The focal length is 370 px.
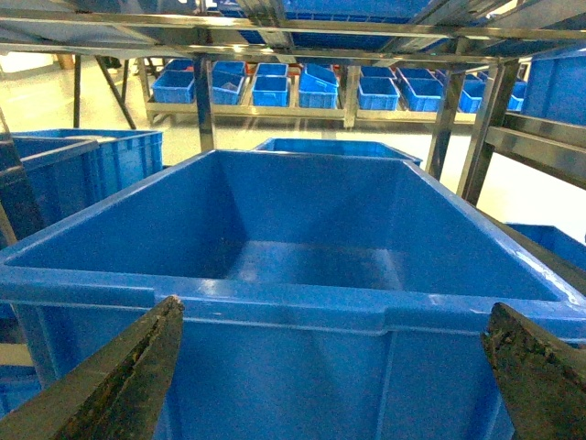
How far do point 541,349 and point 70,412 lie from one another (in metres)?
0.093

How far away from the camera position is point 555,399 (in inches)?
2.95

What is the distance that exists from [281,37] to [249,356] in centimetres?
53.8

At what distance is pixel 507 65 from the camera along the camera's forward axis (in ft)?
2.779

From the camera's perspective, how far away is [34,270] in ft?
0.684

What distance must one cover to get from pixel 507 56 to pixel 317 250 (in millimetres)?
591

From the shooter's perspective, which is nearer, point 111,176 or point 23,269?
point 23,269

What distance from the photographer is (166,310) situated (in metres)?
0.093

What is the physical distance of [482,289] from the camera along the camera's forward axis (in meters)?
0.296

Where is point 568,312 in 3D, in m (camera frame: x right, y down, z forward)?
(0.141, 0.045, 0.193)

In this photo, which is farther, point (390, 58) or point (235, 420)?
point (390, 58)

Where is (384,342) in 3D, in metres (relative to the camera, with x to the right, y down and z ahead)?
(0.046, 0.064, 0.204)

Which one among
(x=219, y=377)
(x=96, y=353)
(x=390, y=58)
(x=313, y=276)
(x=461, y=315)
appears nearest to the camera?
(x=96, y=353)

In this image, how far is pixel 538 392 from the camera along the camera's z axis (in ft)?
0.261

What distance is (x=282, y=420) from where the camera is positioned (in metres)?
0.240

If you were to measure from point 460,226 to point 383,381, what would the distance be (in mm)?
195

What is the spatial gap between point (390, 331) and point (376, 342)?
1.1 centimetres

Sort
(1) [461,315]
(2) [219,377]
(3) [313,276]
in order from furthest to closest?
(3) [313,276] → (2) [219,377] → (1) [461,315]

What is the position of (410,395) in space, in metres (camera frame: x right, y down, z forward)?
(0.066, 0.102, 0.221)

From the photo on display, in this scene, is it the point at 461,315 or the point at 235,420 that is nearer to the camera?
the point at 461,315

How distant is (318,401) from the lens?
229 mm

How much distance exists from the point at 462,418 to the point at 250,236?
51.2cm

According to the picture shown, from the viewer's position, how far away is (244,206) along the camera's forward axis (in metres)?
0.672
